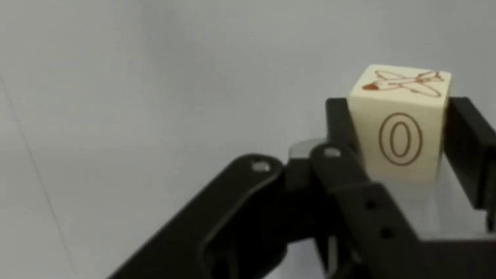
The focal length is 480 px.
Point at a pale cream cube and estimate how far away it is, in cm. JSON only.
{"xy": [401, 87], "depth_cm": 16.2}
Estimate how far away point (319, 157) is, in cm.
12.4
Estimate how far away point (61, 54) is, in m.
0.130
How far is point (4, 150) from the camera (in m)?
0.127
